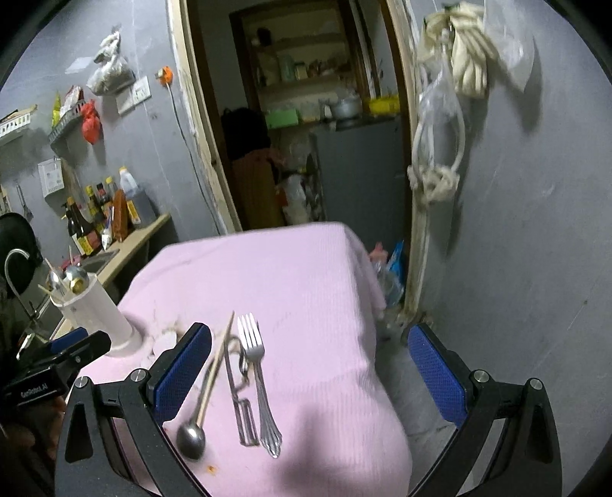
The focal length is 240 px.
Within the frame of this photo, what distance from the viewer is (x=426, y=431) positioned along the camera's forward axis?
62.7cm

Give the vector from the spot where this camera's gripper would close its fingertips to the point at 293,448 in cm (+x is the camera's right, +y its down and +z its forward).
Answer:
(-1.4, 13.3, 2.9)

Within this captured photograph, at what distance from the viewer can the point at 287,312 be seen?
30.7 cm

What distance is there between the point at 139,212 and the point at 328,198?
2.779 feet

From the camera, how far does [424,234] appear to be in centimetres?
81.5

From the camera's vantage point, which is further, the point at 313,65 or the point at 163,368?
the point at 313,65

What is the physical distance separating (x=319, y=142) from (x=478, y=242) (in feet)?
2.51

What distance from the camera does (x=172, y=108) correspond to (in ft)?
1.86

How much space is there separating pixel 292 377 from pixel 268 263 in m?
0.22

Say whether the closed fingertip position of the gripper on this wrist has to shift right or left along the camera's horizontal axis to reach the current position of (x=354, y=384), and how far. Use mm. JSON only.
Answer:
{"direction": "right", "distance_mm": 46}

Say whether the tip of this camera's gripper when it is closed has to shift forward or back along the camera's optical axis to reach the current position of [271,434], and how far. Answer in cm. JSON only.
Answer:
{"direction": "forward", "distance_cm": 4.1}

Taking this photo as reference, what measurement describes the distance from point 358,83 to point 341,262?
175.1cm

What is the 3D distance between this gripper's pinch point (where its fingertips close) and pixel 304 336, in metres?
0.15

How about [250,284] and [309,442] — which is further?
[250,284]

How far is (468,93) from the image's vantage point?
36.6cm

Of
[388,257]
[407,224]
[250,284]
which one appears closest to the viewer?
[250,284]

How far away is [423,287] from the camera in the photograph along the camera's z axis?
0.96 meters

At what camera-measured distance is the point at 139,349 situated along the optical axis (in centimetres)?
28.1

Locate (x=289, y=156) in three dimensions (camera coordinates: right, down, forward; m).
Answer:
(-0.151, -0.847, 1.847)

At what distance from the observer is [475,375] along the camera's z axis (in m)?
0.06

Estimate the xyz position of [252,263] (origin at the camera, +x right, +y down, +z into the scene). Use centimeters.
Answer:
(-9.8, 1.0, 41.2)

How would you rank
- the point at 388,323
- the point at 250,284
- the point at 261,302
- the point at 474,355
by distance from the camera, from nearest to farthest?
the point at 261,302
the point at 250,284
the point at 474,355
the point at 388,323

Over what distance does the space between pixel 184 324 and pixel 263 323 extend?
0.13 metres

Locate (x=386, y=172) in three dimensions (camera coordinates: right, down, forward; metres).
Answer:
(0.388, -0.418, 1.055)

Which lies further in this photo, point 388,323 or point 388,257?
point 388,257

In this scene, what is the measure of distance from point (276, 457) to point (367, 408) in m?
0.10

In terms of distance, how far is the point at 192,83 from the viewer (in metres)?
0.54
